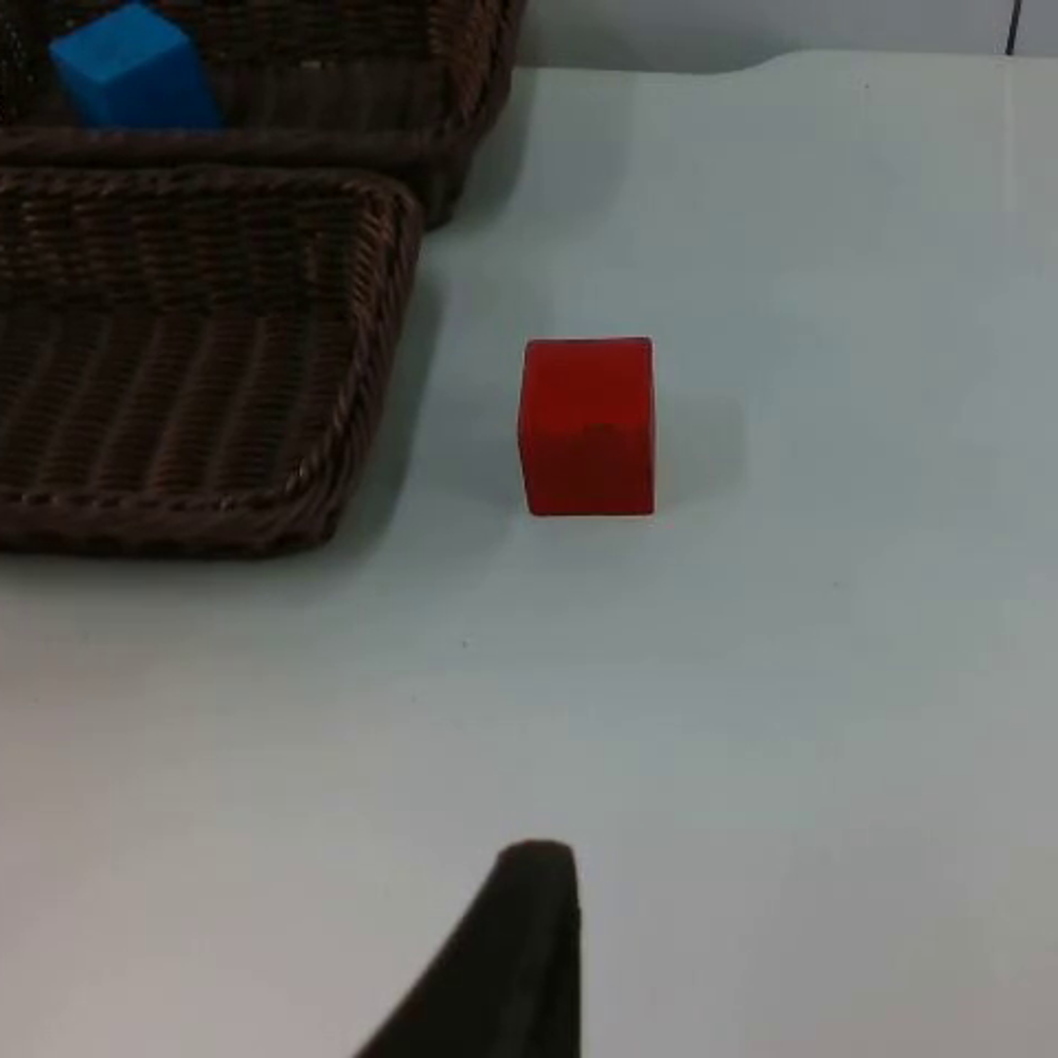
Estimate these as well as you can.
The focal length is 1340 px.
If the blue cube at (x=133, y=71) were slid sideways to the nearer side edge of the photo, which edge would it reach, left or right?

left

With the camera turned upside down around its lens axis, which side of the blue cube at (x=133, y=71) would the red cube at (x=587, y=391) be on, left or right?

left

